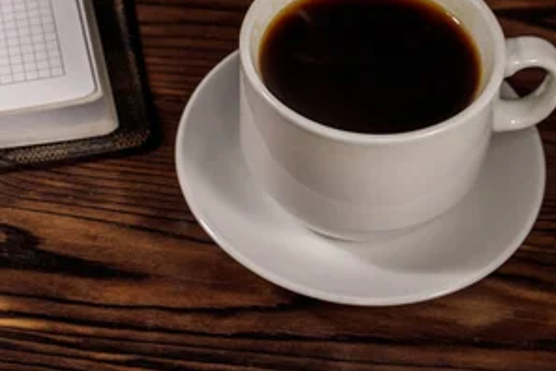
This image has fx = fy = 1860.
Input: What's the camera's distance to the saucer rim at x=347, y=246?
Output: 0.60 m
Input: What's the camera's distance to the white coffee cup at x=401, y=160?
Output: 0.55 m
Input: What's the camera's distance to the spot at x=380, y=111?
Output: 0.58 m
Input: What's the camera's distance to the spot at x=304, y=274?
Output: 0.59 m
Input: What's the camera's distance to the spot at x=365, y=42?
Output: 0.60 m
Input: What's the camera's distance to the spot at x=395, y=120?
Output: 0.57 m
